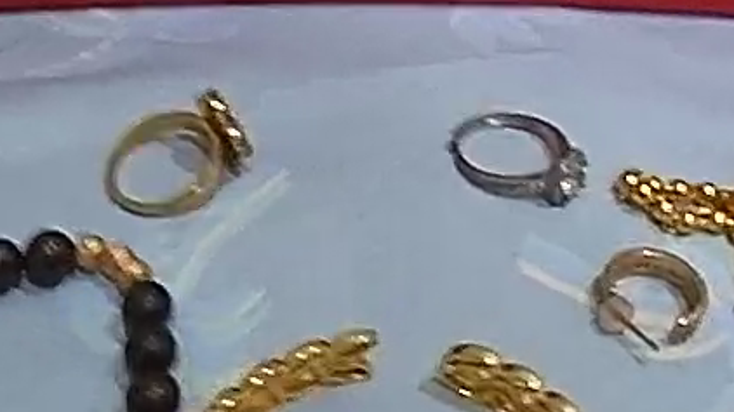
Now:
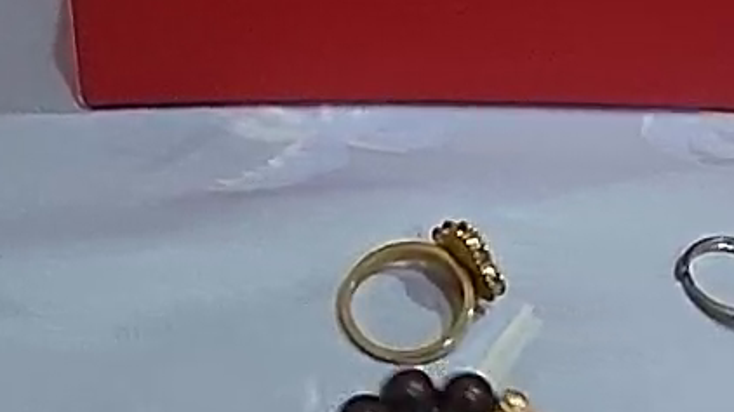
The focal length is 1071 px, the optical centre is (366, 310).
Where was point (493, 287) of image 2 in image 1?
[239, 150]
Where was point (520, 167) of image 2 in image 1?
[317, 53]
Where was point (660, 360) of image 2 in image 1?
[406, 220]
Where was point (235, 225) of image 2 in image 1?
[36, 105]
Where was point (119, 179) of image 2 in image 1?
out of view
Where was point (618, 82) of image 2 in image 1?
out of view
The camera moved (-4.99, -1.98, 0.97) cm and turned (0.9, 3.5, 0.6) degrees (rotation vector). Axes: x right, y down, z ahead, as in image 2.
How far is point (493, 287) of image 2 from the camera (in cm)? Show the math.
Match in image 1: (239, 150)
Lens distortion: small
Without the rotation = (239, 150) rotated by (-0.9, -3.5, -0.6) degrees = (171, 167)
Shift in x = 171 - 493 = -322 px
Pixels from centre = 171 - 366 = -195 px
Depth = (focal length * move right - pixels from centre * move ahead) / shift = (1071 * (-4.99) - (-195) * 0.97) / (-322) = (-5344.29 - (-189.15)) / (-322) = -5155.14 / (-322) = 16.0 cm
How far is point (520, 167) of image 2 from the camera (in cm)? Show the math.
Match in image 1: (317, 53)
Lens distortion: small
Without the rotation = (317, 53) rotated by (-0.9, -3.5, -0.6) degrees = (249, 70)
Shift in x = 249 - 520 = -271 px
Pixels from centre = 249 - 366 = -117 px
Depth = (focal length * move right - pixels from centre * move ahead) / shift = (1071 * (-4.99) - (-117) * 0.97) / (-271) = (-5344.29 - (-113.49)) / (-271) = -5230.8 / (-271) = 19.3 cm
